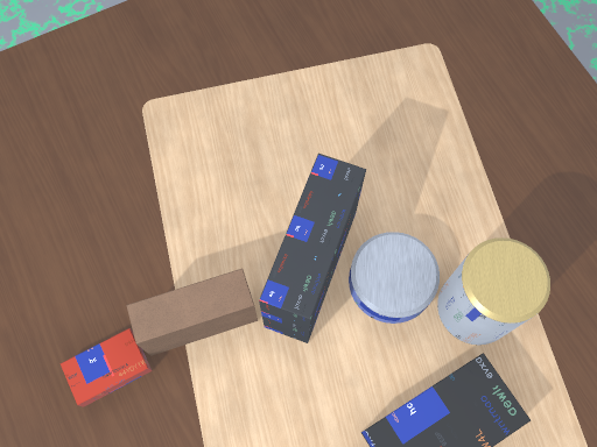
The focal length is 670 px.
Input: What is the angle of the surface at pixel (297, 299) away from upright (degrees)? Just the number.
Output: 90
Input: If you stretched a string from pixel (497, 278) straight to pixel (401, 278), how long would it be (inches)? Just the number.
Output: 4
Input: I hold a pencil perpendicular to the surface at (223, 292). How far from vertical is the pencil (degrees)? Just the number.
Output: 0
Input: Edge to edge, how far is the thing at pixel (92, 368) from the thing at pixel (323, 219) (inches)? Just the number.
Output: 4
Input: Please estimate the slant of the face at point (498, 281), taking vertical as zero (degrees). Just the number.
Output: 90
